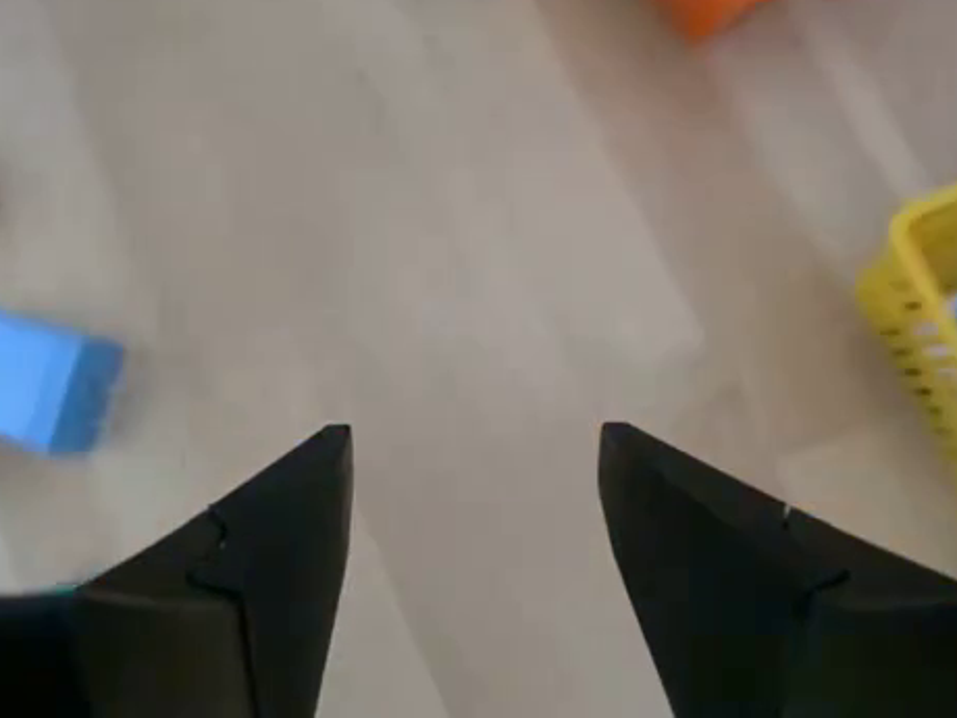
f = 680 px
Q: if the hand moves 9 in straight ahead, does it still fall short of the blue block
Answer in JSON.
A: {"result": false}
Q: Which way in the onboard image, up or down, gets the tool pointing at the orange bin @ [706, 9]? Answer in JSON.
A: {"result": "up"}
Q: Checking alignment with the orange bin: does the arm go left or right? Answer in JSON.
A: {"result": "right"}
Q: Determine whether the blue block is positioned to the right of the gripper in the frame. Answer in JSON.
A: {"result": false}
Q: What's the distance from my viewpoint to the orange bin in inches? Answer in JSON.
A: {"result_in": 8.6}
